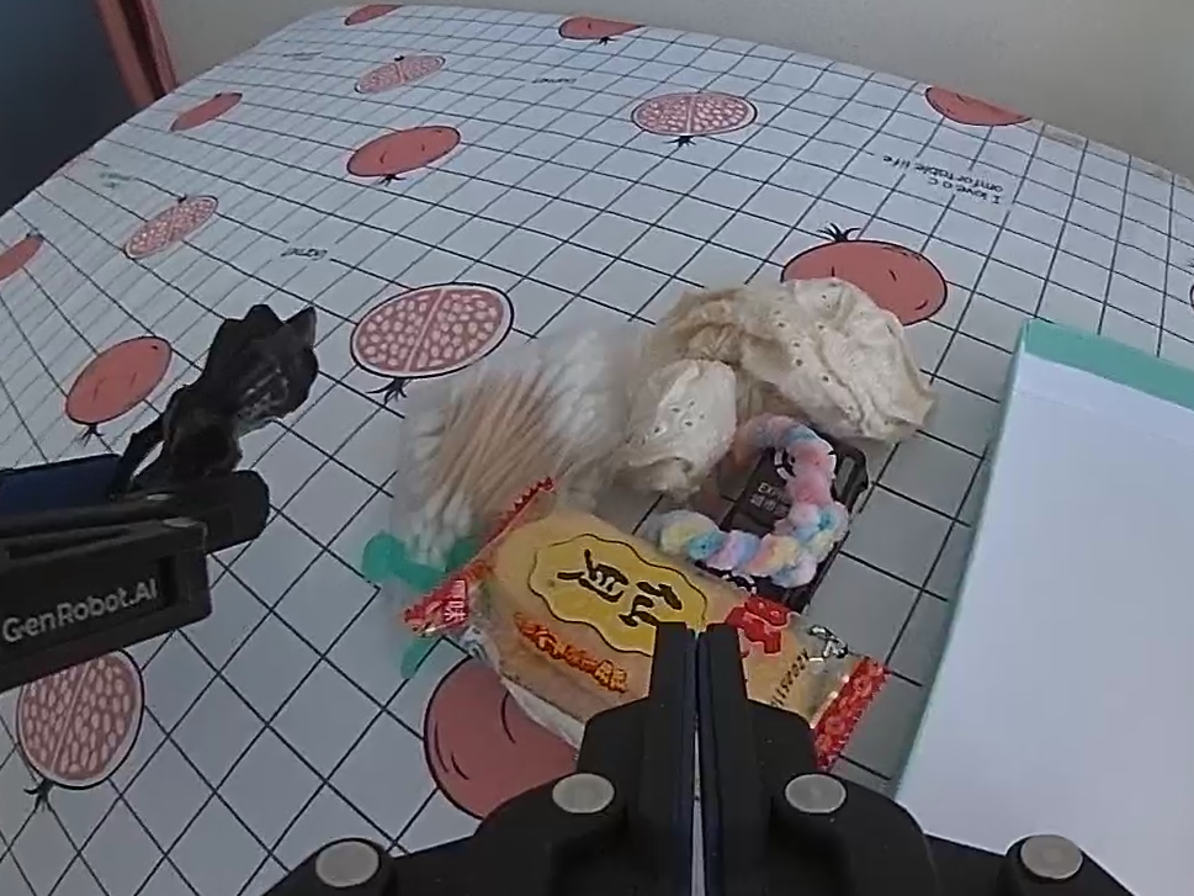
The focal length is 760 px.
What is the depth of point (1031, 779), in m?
0.174
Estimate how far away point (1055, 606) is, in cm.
20.6
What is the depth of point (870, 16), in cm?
47.5
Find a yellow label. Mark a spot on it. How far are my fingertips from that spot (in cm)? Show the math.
Where the fingertips would meet: at (689, 652), depth ≈ 12.9 cm
Yellow label: at (605, 584), depth ≈ 16.4 cm
Forward = object depth − fingertip depth = 16.4 − 12.9 = 3.5 cm
Right of the fingertips ≈ -1.8 cm
Down from the fingertips ≈ -0.5 cm
Straight-line distance = √(forward² + right² + down²) = √(3.5² + (-1.8)² + (-0.5)²) = 4.0 cm
